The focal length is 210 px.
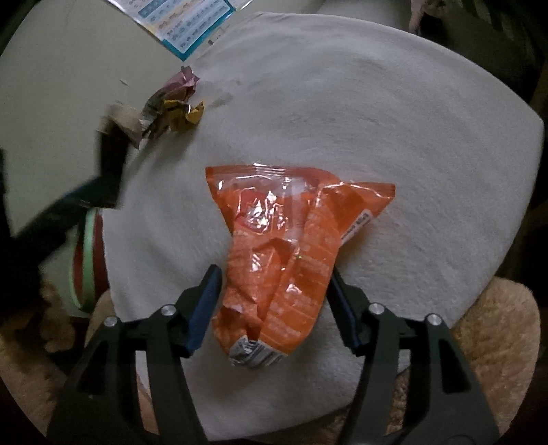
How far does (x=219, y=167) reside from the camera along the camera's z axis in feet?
0.421

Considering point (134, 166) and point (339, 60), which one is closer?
point (339, 60)

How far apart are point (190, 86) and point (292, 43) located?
0.484 ft

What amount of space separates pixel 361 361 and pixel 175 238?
0.625ft

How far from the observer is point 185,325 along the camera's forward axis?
6.9cm

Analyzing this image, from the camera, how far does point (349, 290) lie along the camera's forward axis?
8.8 centimetres

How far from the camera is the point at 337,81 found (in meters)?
0.155

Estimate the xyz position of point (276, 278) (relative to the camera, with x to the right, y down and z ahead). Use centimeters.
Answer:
(0.2, 2.9, 9.4)

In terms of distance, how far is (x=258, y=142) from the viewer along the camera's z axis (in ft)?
0.579

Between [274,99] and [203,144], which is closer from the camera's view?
[274,99]

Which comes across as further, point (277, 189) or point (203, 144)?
point (203, 144)

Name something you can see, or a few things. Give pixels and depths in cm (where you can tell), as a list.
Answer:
- bin (86, 259)
- yellow wrapper (190, 114): 21.3 cm
- crumpled orange snack bag (285, 239): 10.2 cm
- blue-edged poster (185, 20)
- pink wrapper (178, 86): 23.8 cm
- cloth (360, 103): 14.0 cm

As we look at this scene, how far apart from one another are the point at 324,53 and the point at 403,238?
203 mm

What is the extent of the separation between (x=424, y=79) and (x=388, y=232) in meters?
0.142

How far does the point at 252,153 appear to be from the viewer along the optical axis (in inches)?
6.88

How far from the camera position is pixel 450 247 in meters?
0.088

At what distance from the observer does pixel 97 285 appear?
10.99 inches

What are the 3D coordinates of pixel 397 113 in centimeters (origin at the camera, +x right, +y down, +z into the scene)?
(9.3, -7.6, 12.3)
